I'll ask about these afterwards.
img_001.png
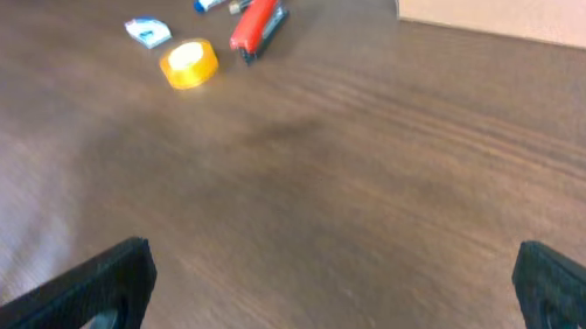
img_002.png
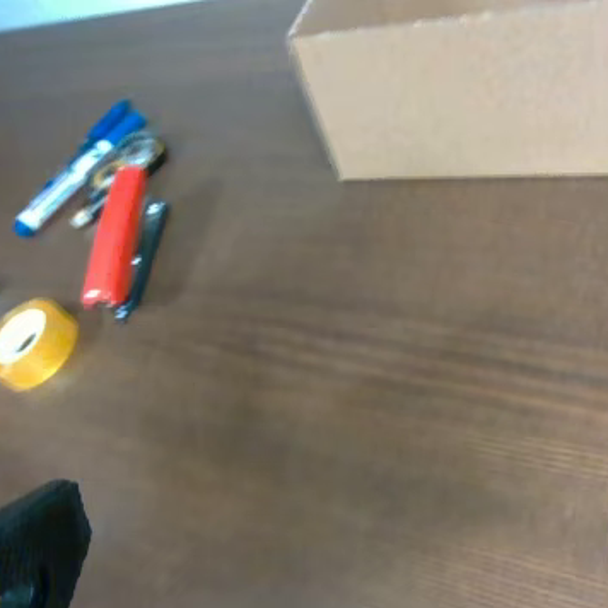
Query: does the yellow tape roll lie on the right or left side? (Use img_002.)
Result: left
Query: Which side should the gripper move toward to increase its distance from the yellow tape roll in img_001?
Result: right
